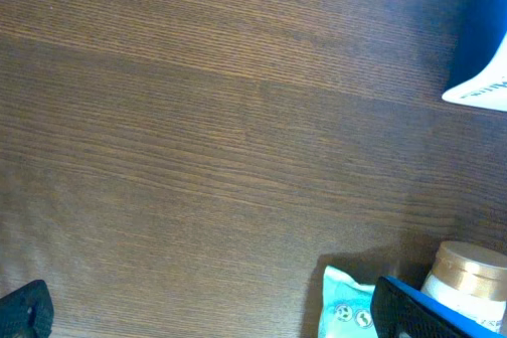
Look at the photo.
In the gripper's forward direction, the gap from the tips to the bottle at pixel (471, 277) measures 11.5 centimetres.
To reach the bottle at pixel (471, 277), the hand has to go right.
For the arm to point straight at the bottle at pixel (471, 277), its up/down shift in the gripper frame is 9.8 centimetres down.
